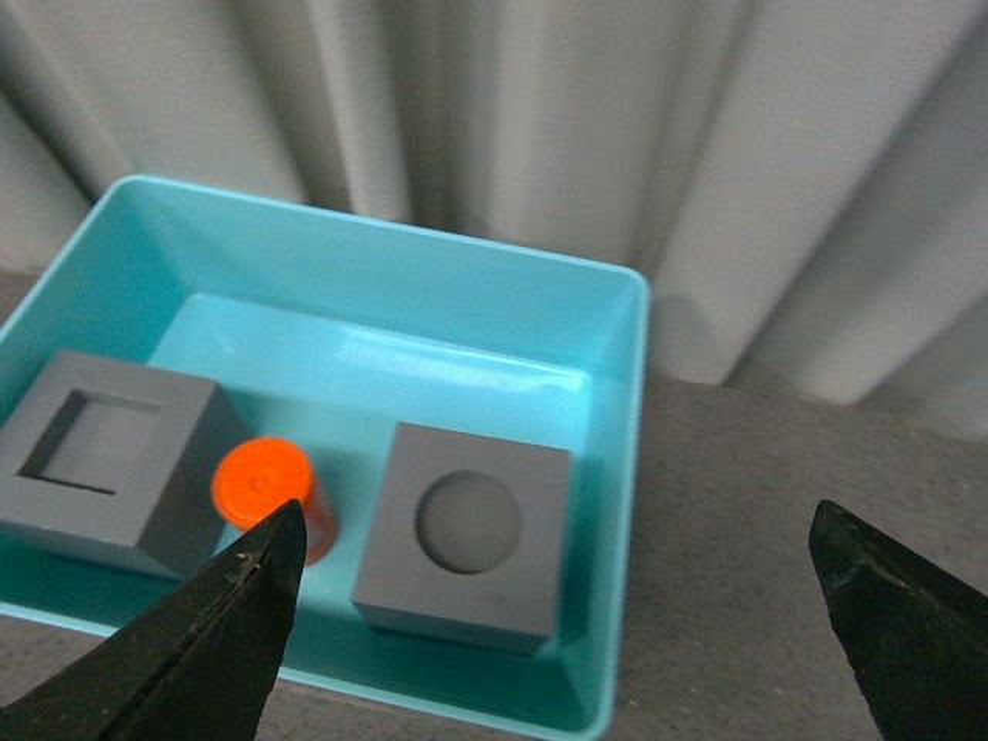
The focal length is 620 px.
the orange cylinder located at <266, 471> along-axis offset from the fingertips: 16cm.
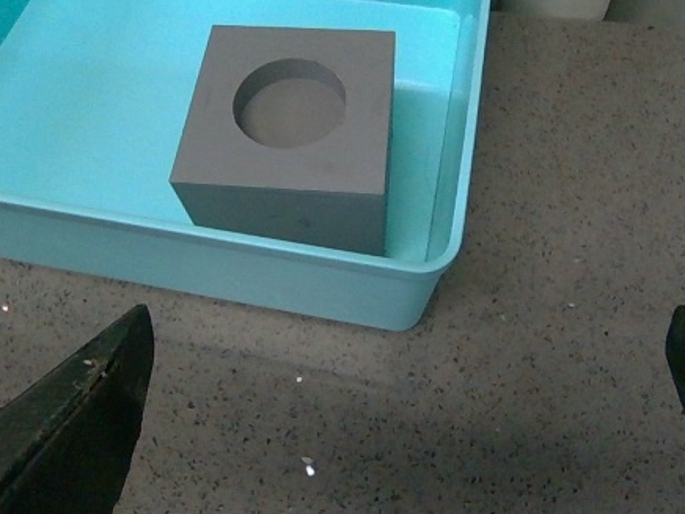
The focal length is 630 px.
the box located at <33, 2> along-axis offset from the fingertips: 36cm.
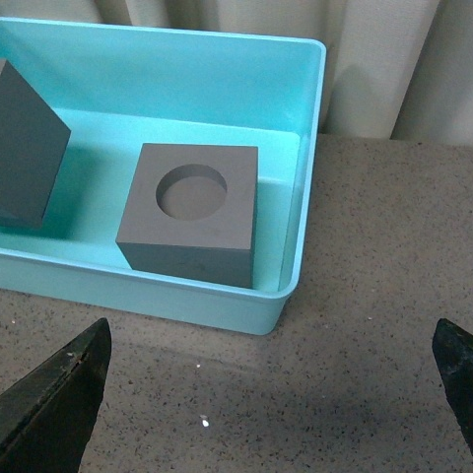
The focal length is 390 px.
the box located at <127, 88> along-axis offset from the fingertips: 35cm.
